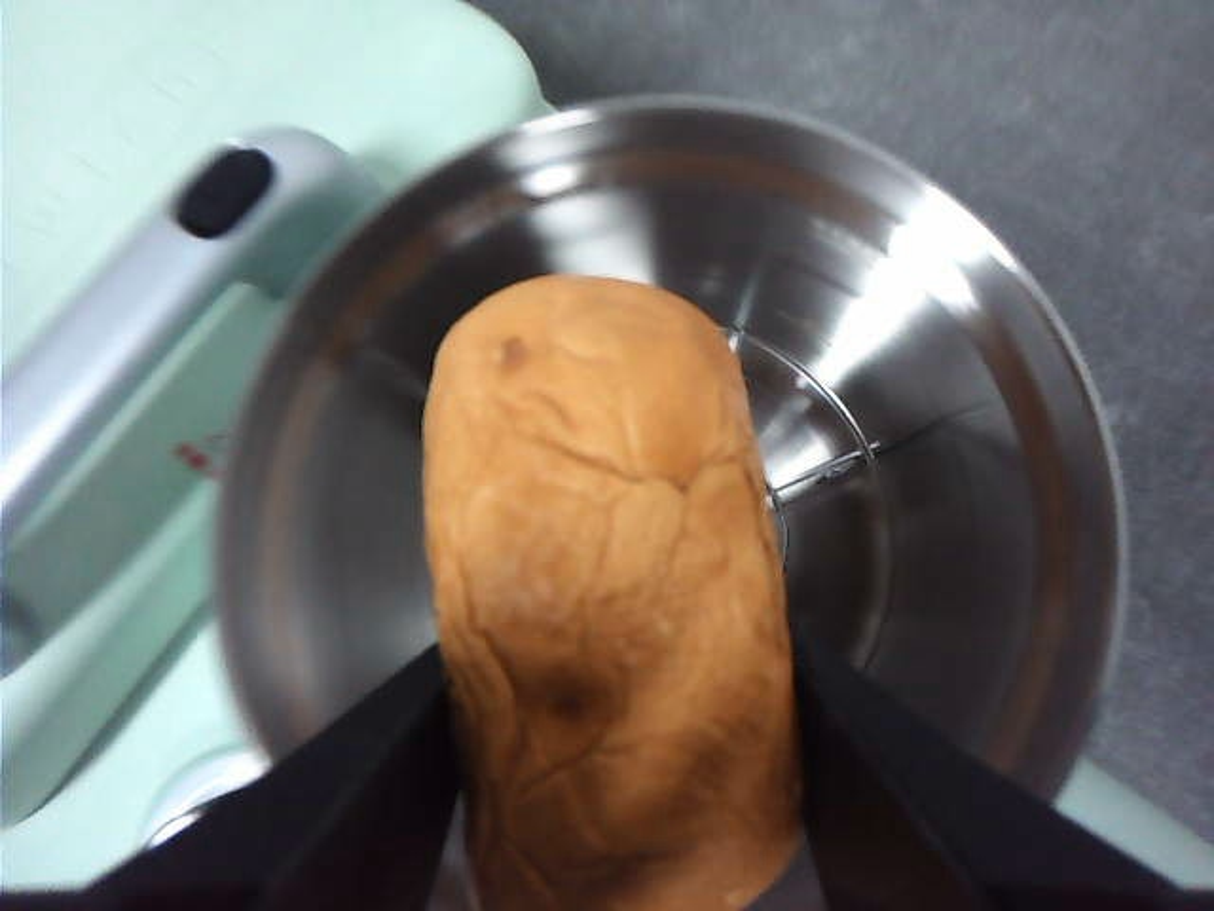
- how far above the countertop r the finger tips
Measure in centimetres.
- about 16.2 centimetres
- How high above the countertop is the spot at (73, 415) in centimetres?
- about 12.8 centimetres
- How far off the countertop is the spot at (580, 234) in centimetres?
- about 12.8 centimetres
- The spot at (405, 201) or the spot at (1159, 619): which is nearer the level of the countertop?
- the spot at (1159, 619)
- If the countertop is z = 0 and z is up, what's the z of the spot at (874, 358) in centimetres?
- about 11.5 centimetres
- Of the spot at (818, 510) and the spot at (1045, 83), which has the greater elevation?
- the spot at (818, 510)
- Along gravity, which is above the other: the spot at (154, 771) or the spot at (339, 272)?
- the spot at (339, 272)
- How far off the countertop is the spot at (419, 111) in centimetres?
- about 10.1 centimetres
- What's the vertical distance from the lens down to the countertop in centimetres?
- about 28.9 centimetres
